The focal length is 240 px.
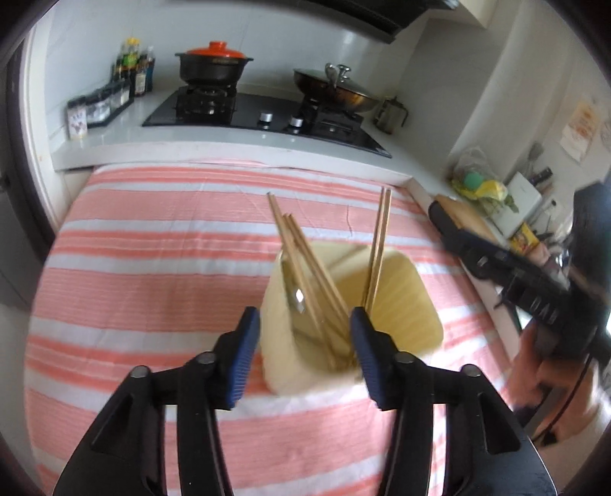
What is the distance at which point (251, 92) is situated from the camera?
819 mm

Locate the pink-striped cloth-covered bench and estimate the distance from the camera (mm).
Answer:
(152, 267), 278 mm

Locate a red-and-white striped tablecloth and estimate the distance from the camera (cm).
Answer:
(160, 244), 30.6 cm

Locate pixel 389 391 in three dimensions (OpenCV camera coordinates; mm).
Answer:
(29, 48, 67)

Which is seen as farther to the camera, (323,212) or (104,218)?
(323,212)

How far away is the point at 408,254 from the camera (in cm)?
46.8

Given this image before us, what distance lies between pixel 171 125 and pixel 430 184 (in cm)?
78.4

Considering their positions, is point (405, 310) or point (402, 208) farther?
point (402, 208)

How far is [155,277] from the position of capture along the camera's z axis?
10.70 inches

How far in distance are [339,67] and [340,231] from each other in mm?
618

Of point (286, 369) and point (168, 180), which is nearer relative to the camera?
point (286, 369)

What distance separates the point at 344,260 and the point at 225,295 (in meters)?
0.159

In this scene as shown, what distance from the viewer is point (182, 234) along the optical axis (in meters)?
0.330

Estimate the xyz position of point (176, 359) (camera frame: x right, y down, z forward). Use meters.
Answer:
(-0.142, 0.120, 0.218)

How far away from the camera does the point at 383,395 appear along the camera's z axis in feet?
0.220

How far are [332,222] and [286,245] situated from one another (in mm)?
272

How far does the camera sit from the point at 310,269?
0.694 ft

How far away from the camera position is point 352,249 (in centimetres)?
24.4

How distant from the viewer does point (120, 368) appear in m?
0.181
